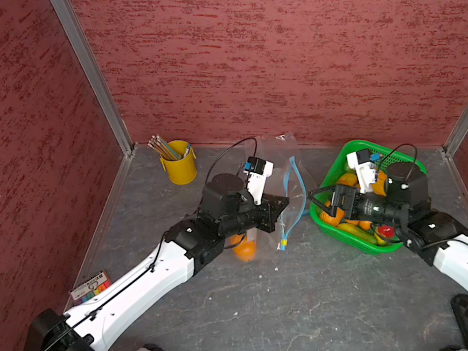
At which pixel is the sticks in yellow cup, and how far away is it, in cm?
(155, 142), 99.8 cm
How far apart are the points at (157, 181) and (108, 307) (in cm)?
72.6
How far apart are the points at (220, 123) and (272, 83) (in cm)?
24.8
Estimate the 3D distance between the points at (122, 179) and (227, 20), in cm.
64.5
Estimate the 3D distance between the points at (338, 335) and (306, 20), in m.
0.811
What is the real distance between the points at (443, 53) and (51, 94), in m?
1.068
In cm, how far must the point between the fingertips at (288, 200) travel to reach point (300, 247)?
26.9
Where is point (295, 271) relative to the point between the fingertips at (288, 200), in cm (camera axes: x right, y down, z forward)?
2.8, 20.6, 17.5
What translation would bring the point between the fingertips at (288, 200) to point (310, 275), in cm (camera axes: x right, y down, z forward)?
6.7, 21.6, 16.8
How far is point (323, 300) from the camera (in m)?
0.883
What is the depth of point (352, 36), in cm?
93.1
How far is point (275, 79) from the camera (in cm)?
103.7
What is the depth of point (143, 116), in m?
1.168
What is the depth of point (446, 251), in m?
0.524
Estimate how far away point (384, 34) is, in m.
0.927
